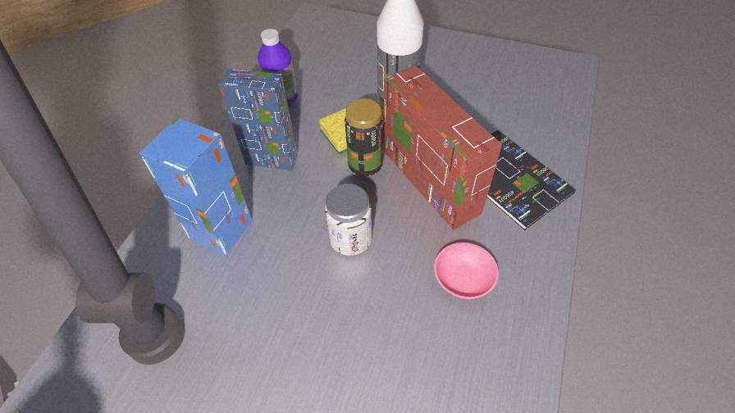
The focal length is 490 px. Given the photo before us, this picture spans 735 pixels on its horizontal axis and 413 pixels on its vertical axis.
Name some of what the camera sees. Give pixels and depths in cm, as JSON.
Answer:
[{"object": "jar", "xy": [364, 137], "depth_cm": 76.8}, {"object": "bowl", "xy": [466, 270], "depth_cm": 73.6}, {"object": "box", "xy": [198, 183], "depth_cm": 63.7}]

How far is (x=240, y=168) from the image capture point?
2.853ft

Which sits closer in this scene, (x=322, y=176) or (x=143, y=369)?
(x=143, y=369)

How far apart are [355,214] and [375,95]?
377mm

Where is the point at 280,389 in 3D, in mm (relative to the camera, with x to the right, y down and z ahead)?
(-113, 239, 643)

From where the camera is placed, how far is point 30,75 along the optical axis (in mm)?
2368

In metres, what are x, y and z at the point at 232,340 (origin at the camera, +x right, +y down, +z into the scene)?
(-0.187, 0.186, 0.684)

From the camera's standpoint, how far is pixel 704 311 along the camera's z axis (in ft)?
5.222

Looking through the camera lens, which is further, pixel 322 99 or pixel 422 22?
pixel 322 99

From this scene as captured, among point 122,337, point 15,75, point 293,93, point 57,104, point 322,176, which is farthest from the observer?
point 57,104

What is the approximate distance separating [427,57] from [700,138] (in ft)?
5.260

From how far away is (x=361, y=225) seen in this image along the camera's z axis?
69.8 cm

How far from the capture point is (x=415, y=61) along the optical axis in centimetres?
83.0

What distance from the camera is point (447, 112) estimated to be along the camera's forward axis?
70.6 cm

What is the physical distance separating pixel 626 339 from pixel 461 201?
3.748 ft

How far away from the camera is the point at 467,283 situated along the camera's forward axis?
0.723 m

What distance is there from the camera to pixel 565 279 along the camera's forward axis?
0.729 meters

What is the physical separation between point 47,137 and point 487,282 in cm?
56.2
